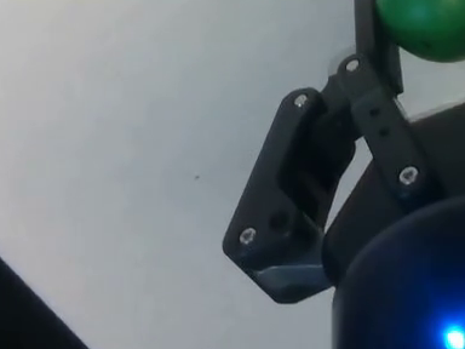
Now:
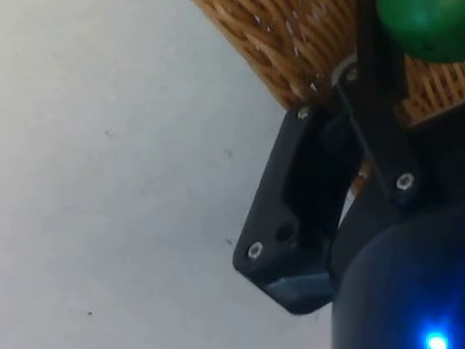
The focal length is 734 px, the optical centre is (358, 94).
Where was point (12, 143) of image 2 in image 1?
out of view
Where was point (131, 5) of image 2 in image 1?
out of view
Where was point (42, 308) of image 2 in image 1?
[155, 165]
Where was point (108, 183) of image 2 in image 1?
[256, 41]
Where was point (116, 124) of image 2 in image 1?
out of view
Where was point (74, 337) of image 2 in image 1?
[175, 200]
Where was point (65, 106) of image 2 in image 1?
out of view
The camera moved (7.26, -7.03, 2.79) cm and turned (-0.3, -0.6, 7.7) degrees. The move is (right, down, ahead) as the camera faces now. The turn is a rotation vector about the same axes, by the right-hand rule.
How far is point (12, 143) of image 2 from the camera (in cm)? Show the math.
Same point in image 1: out of view, so can't triangulate
Estimated depth: about 36.4 cm
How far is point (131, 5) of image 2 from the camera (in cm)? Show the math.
Same point in image 1: out of view, so can't triangulate
Estimated depth: about 31.2 cm
